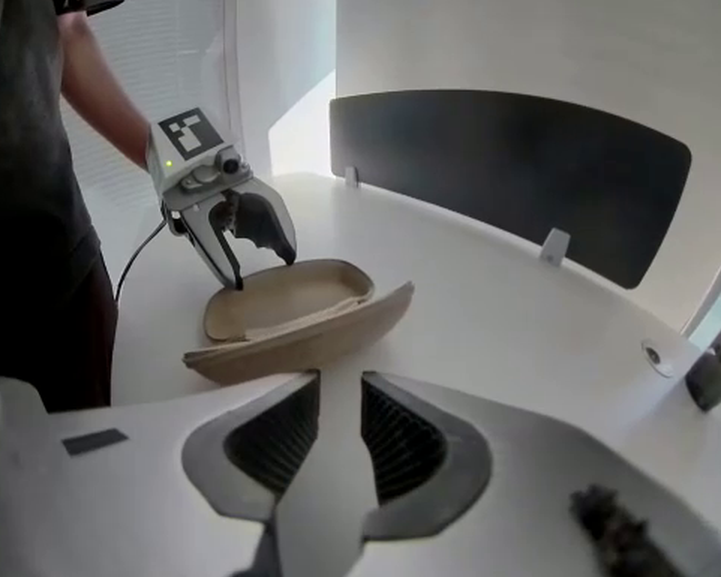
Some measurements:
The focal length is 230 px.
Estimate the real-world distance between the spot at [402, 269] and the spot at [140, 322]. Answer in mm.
Approx. 347 millimetres.

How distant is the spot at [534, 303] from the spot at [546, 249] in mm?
Approx. 137 millimetres.

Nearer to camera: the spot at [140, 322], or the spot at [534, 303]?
The spot at [140, 322].

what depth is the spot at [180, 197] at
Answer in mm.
Approx. 170 millimetres.

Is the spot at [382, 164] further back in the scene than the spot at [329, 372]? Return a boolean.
True

